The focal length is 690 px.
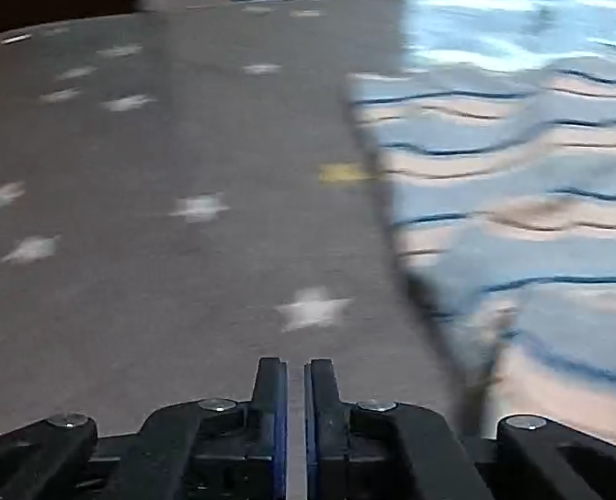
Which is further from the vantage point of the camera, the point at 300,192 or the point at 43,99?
the point at 43,99

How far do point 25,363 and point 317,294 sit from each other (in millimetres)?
118

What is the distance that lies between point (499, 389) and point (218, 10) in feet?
1.624

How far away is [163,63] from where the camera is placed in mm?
500

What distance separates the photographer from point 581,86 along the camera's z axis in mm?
413

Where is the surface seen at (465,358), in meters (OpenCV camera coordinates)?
(0.055, 0.039, 0.235)

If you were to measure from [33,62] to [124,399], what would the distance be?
413 mm

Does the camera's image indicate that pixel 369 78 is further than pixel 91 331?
Yes

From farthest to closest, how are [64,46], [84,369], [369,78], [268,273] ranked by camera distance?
[64,46] → [369,78] → [268,273] → [84,369]

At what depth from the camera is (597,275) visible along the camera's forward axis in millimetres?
263

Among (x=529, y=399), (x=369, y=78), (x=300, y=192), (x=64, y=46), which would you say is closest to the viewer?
(x=529, y=399)

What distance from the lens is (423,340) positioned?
0.246 m

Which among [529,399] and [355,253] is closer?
[529,399]

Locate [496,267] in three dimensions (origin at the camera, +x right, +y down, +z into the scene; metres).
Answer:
(0.076, 0.008, 0.269)

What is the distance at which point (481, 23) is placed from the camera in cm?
53.1

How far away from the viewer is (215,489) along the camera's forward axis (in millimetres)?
97

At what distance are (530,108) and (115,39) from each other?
360 mm

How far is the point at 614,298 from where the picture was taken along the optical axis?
0.824 feet

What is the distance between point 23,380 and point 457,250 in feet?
0.591

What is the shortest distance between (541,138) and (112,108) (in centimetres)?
27.2

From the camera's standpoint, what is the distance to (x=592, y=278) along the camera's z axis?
10.33 inches

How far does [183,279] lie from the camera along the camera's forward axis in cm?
28.4

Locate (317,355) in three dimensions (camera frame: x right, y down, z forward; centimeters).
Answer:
(0.3, 3.7, 24.2)
